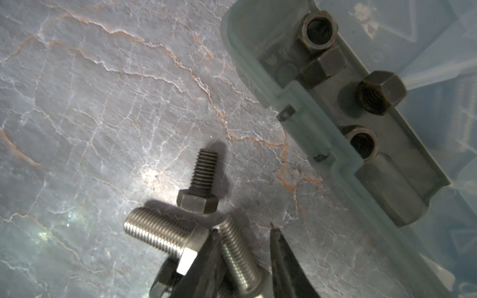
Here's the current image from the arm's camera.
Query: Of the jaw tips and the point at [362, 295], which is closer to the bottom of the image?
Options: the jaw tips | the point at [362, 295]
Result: the point at [362, 295]
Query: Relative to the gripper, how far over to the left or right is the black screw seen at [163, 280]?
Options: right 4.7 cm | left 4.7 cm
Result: left 4.7 cm
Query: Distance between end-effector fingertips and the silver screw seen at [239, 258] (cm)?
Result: 1.3 cm.
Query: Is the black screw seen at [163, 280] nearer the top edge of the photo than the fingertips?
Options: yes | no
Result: no
